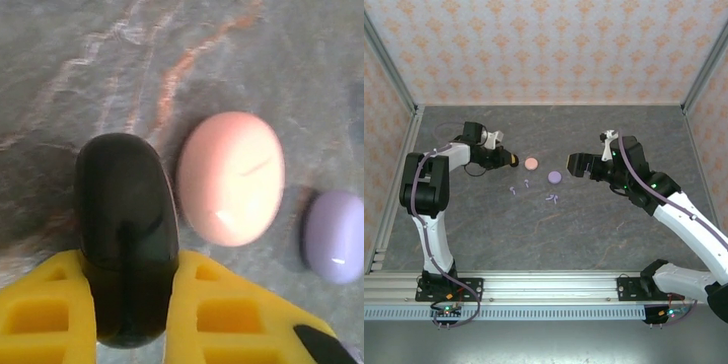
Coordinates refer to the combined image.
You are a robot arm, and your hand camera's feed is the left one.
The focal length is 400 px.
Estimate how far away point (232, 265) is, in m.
0.168
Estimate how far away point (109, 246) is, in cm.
7.4
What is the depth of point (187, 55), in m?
0.148
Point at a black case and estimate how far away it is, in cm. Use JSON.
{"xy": [120, 190], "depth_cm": 7.9}
